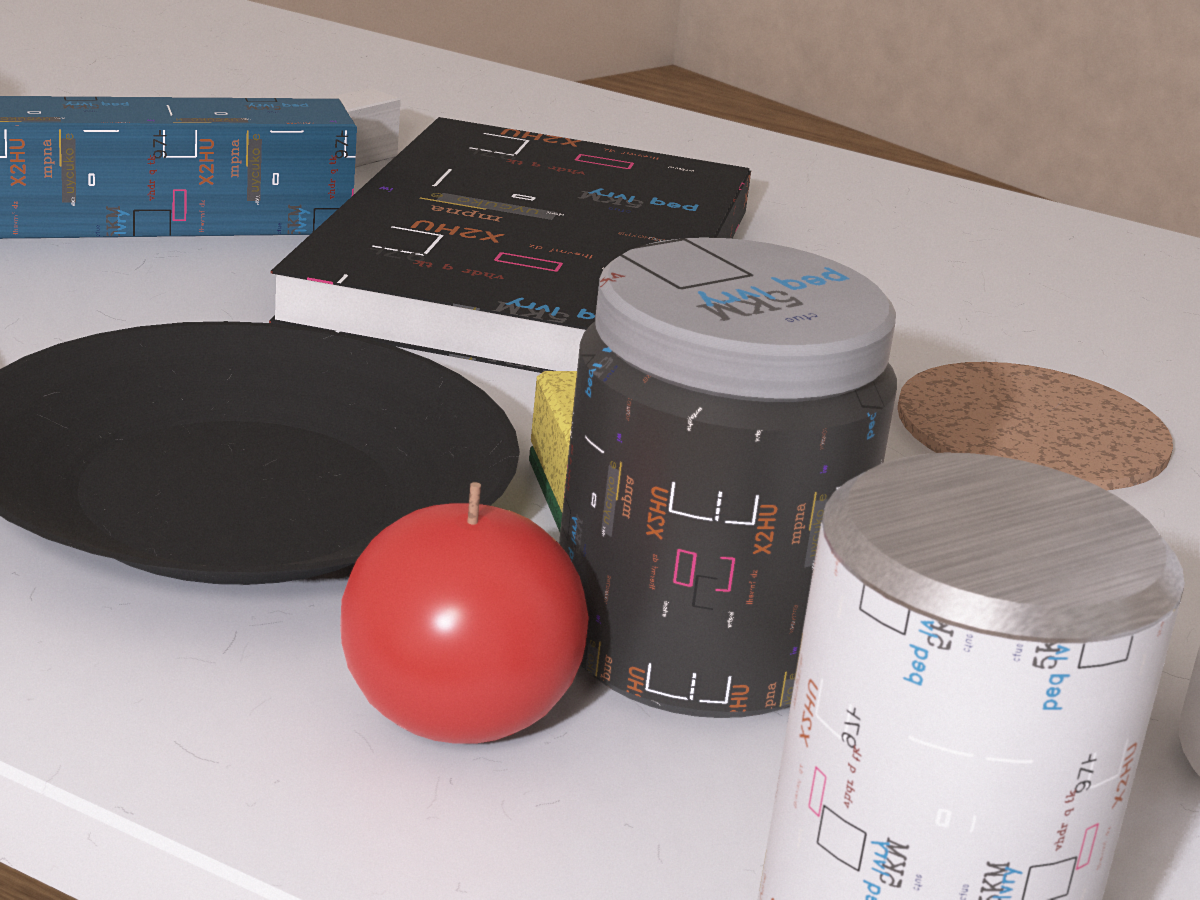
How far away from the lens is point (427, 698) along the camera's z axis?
471 millimetres

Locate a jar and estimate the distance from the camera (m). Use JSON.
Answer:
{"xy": [716, 462], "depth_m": 0.481}

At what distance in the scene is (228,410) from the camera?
64.1 centimetres

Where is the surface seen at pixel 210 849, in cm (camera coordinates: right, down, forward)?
(-8.8, 9.0, 45.2)

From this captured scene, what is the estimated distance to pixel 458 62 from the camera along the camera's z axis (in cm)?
105.4

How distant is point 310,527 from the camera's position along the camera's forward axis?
58.1 centimetres

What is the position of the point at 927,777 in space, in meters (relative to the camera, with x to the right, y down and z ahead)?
(0.058, 0.058, 0.354)

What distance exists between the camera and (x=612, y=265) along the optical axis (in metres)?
0.509

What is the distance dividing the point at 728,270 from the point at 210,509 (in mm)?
175

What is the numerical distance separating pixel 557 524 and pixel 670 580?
0.359 ft

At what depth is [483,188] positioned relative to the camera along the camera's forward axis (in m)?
0.815

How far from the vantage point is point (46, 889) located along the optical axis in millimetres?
1765

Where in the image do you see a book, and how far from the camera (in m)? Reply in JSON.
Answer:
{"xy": [496, 241], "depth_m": 0.762}

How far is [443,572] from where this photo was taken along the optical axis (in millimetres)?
470

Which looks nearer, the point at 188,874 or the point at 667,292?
the point at 188,874

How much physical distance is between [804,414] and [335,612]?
149 millimetres

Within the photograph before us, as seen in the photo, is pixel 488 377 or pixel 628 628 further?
pixel 488 377

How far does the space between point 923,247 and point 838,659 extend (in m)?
0.529

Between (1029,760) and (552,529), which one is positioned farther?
(552,529)
